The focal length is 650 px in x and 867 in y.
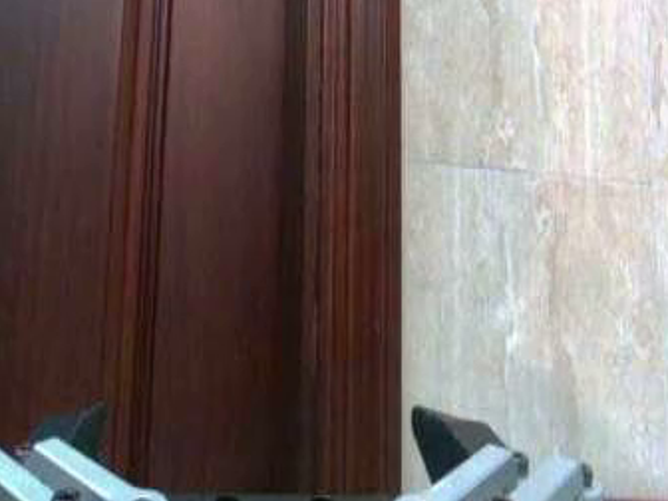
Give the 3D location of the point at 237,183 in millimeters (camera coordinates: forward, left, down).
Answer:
(595, 89, -46)

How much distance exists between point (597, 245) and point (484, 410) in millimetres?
144

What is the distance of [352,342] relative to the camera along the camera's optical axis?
505mm

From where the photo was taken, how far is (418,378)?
20.73 inches

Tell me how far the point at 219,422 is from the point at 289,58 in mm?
255

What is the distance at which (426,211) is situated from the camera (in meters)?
0.545

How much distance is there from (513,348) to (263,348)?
0.677 feet

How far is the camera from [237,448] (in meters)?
0.567

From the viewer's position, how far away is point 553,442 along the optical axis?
550 mm

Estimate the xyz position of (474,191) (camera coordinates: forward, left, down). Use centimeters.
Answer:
(55.8, -11.2, -3.6)

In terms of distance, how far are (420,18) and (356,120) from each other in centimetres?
9.7

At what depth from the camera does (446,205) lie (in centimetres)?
55.0

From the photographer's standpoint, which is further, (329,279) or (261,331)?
(261,331)

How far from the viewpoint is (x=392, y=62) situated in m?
0.534

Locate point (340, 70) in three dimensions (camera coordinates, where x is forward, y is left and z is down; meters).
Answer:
(0.529, -0.004, -0.109)

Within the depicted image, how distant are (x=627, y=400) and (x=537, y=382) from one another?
75 millimetres

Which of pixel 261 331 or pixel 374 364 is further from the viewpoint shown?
pixel 261 331

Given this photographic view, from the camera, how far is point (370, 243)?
0.514m

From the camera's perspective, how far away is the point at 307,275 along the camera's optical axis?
20.48 inches

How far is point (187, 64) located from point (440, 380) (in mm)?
306
